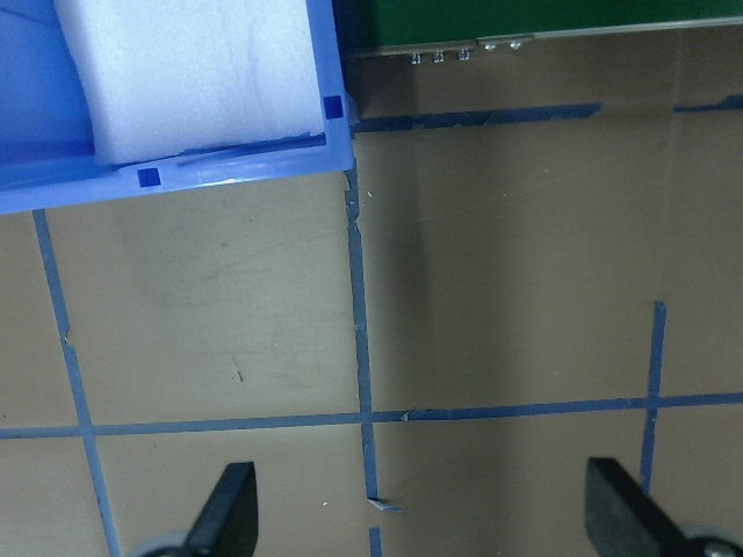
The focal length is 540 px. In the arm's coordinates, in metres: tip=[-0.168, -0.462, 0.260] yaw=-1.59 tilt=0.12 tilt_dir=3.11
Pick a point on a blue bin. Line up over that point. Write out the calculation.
Blue bin: pixel (50, 168)
Where the gripper would land: (393, 275)
Gap right in the image ≈ -0.210 m
Gap up in the image ≈ 0.087 m
Image right, in the arm's axes = (cos(yaw), sin(yaw)) = (cos(-1.59), sin(-1.59)) = (-0.019, -1.000)
Image up, in the arm's axes = (-sin(yaw), cos(yaw)) = (1.000, -0.019)
Move = gap right × image right + gap up × image up = -0.210 × (-0.019, -1.000) + 0.087 × (1.000, -0.019) = (0.091, 0.208) m
Target = tip + move = (-0.168, -0.462) + (0.091, 0.208) = (-0.077, -0.254) m
Length of the move = √(0.091² + 0.208²) = 0.227 m
Lined up already (within 0.02 m)? 0.227 ≥ 0.02, so no
